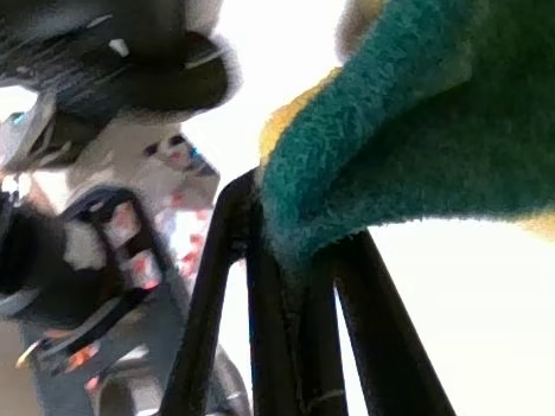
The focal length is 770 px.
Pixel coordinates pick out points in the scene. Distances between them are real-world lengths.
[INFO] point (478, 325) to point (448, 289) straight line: 0.020 m
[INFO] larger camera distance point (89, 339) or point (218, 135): Point (89, 339)
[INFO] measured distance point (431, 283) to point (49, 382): 0.370 m
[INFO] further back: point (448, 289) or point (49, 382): Point (49, 382)
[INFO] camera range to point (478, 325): 0.320 m
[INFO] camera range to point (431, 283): 0.338 m
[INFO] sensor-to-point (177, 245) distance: 0.583 m
